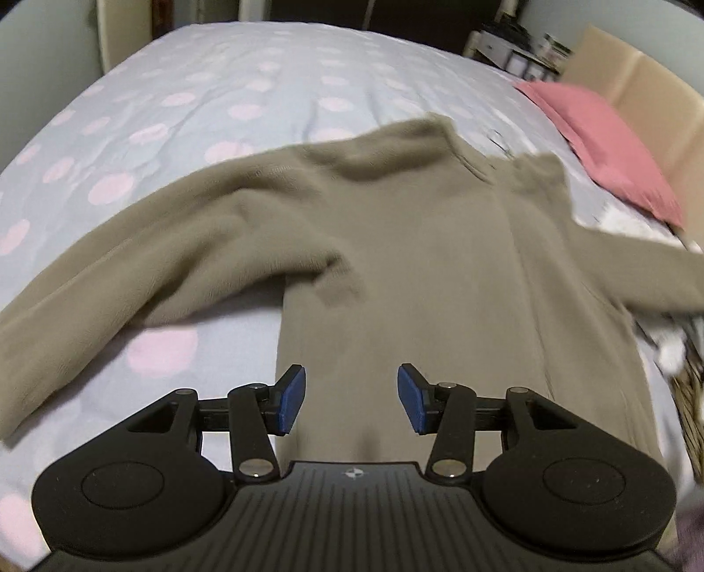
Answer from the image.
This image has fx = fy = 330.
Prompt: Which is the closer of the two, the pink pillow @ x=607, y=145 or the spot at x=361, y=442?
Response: Should be the spot at x=361, y=442.

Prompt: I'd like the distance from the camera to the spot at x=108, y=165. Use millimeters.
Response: 373 millimeters from the camera.

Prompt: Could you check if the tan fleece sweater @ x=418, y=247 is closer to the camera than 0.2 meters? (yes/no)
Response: No.

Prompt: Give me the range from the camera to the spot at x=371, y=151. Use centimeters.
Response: It's roughly 37.5 centimeters from the lens.

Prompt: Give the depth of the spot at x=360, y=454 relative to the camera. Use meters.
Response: I'd estimate 0.240 meters.

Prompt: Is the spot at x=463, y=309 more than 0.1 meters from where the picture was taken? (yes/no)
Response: Yes.

